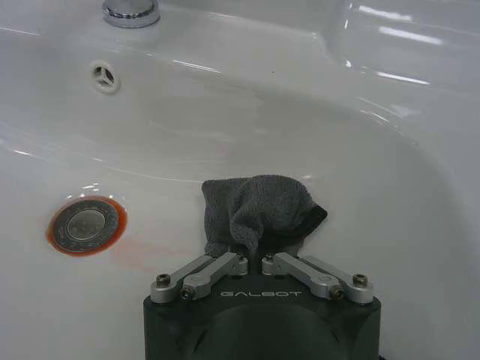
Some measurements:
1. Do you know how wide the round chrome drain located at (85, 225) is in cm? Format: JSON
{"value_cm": 6.0}
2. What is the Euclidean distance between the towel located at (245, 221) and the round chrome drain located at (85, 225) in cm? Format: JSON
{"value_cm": 17.3}
